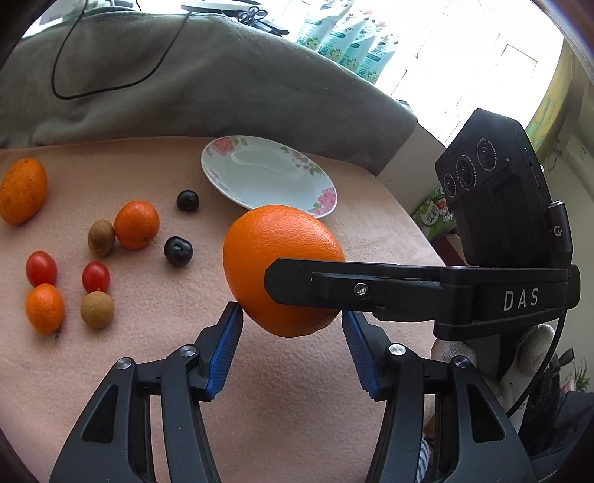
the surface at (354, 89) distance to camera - 308 mm
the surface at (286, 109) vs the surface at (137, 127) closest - the surface at (137, 127)
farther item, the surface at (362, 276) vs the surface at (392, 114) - the surface at (392, 114)
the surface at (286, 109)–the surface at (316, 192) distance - 142 mm
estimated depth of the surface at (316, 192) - 300 mm
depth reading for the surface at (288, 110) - 306 mm
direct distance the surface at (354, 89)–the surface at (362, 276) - 368 mm
